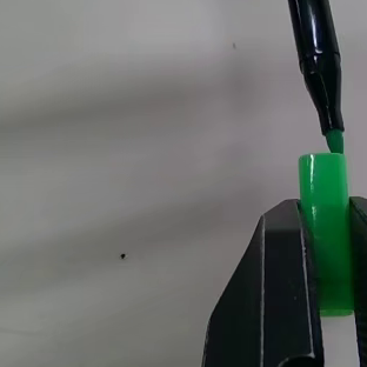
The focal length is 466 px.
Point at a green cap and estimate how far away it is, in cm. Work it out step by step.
Location: (325, 210)
Edge pixels: (322, 153), (330, 315)
Span in the image = sqrt((330 - 322)**2 + (315 - 153)**2) = 162 px
Actual span ~ 3.3 cm
Distance = focal length * actual span / span in the image = 466 * 3.3 / 162 = 9.5 cm
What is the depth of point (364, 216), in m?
0.084
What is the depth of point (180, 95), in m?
0.182
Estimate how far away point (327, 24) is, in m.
0.124
